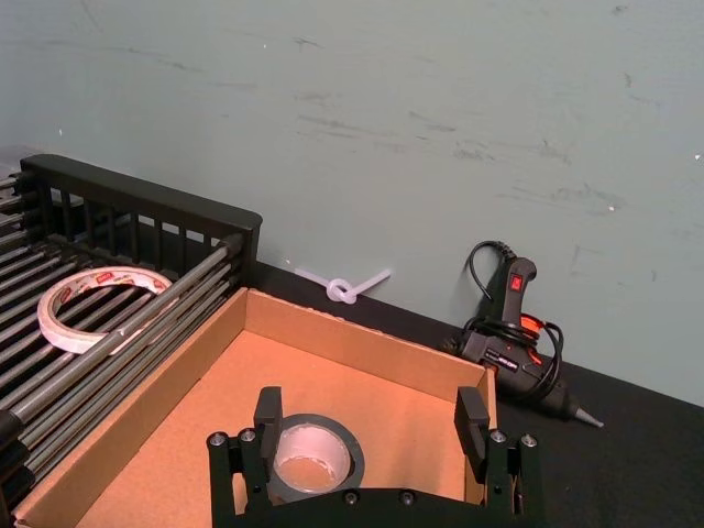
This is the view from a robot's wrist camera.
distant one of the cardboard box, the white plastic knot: The white plastic knot.
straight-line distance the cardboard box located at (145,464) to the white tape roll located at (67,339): 0.102 meters.
